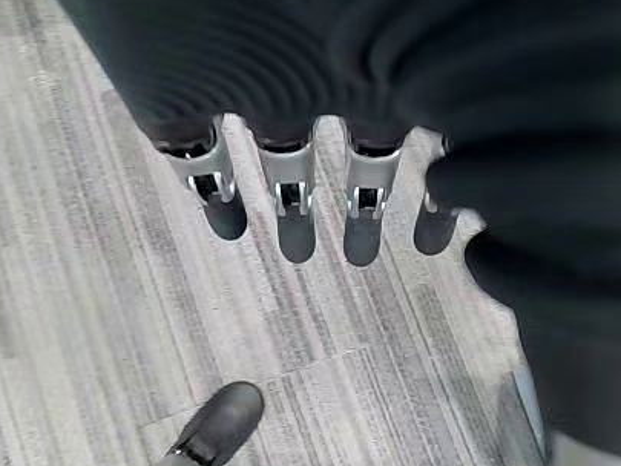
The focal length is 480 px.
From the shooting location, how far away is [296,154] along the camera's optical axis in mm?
147

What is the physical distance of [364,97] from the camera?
0.270 feet

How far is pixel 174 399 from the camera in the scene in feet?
1.87

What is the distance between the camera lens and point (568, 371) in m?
0.07

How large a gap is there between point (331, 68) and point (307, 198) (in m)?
0.10

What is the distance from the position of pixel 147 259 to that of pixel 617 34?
614mm

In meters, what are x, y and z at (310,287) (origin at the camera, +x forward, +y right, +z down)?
(0.613, 0.000, 0.070)

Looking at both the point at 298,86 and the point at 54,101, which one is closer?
the point at 298,86

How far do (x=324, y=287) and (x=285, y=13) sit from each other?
55.5 centimetres

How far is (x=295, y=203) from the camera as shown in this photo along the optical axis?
0.17m

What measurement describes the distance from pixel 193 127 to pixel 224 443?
0.49m

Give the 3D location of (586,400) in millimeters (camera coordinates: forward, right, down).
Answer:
(71, 44, 27)

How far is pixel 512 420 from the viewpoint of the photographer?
0.57 metres

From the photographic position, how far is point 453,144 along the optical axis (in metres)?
0.07

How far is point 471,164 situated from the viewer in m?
0.07

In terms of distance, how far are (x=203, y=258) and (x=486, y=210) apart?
1.882 feet

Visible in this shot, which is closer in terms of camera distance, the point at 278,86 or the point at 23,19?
the point at 278,86

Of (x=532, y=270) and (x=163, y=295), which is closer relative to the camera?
(x=532, y=270)

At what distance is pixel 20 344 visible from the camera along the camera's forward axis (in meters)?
0.58

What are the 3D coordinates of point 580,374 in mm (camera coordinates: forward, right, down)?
(69, 42, 22)

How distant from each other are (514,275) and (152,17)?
0.06 m
